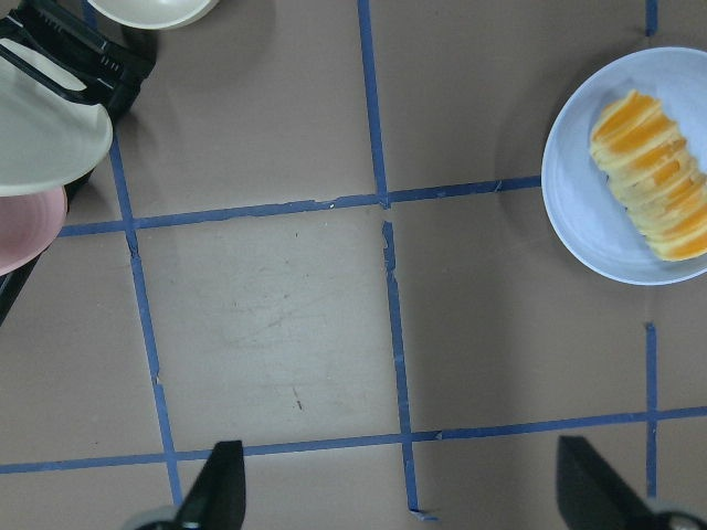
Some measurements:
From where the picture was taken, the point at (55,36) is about 41.1 cm away.
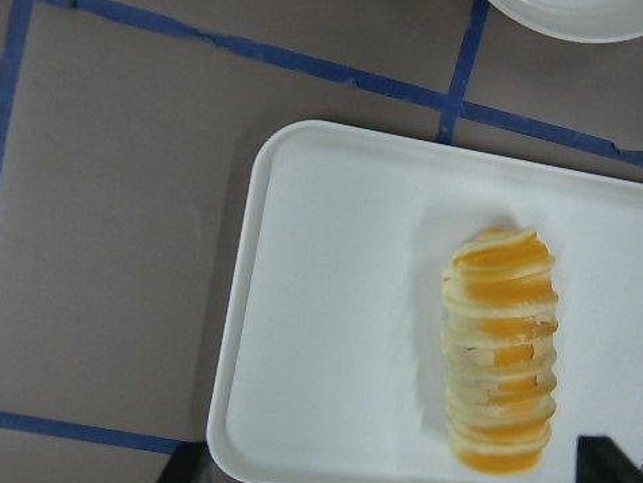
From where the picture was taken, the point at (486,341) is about 34.7 cm away.
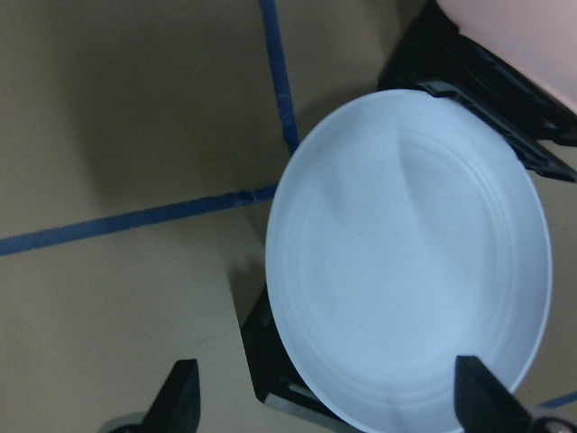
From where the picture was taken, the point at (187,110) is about 25.8 cm away.
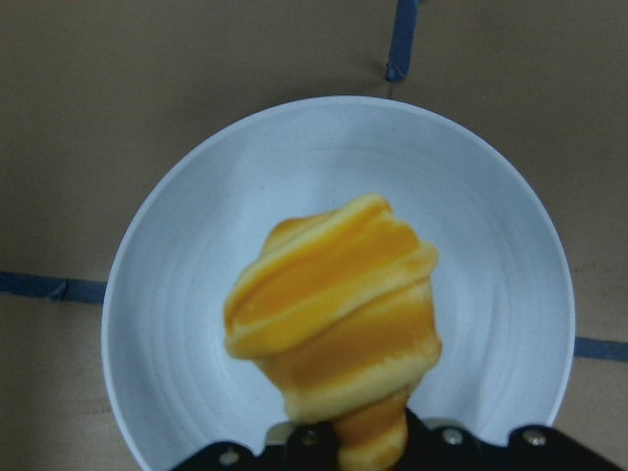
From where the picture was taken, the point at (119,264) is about 17.8 cm away.
